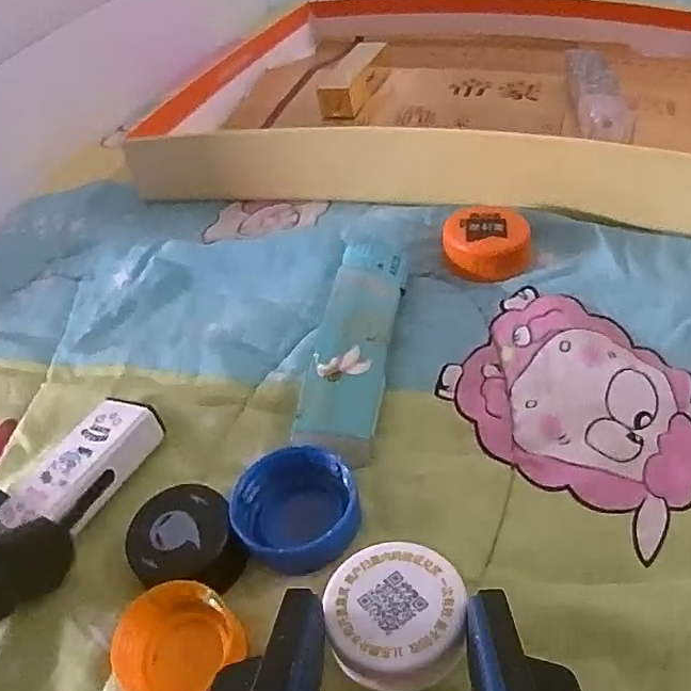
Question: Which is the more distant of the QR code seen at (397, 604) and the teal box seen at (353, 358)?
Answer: The teal box is more distant.

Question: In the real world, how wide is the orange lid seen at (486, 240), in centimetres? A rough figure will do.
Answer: About 3 cm.

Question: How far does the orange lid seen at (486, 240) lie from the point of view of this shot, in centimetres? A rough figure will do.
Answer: Approximately 21 cm.

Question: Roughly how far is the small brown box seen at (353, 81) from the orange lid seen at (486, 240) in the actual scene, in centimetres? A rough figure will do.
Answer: Roughly 15 cm.

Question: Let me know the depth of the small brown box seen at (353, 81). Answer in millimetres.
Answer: That's 291 mm.

